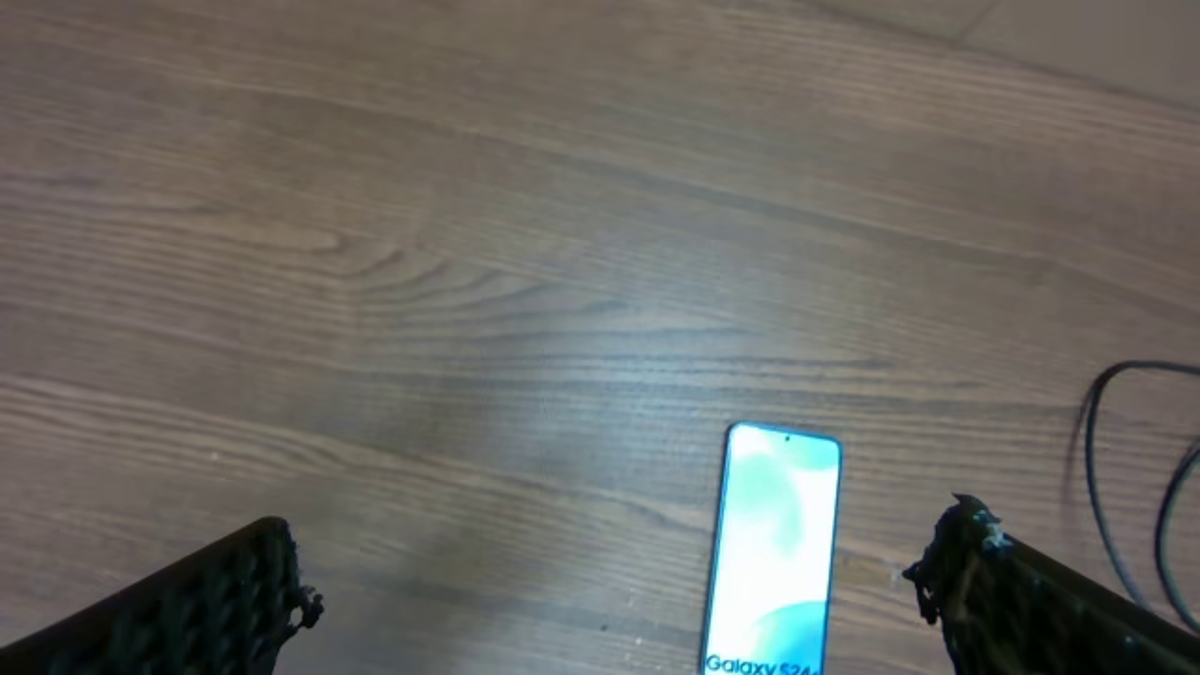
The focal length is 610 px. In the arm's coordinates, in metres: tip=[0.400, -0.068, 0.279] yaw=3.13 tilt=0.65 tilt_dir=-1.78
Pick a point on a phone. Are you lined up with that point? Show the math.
Phone: pixel (777, 516)
Spot straight below the gripper: (529, 478)
Offset right in the image ≈ 0.154 m
Offset up in the image ≈ -0.022 m
Image right, in the arm's axes = (cos(yaw), sin(yaw)) = (cos(3.13), sin(3.13)) = (-1.000, 0.012)
Image up, in the arm's axes = (-sin(yaw), cos(yaw)) = (-0.012, -1.000)
Move = offset right × image right + offset up × image up = 0.154 × (-1.000, 0.012) + (-0.022) × (-0.012, -1.000) = (-0.154, 0.024) m
New position = tip + move = (0.400, -0.068) + (-0.154, 0.024) = (0.246, -0.044) m
Length of the move = √((-0.154)² + 0.024²) = 0.156 m
Lined up (within 0.02 m)? 0.156 ≥ 0.02, so no
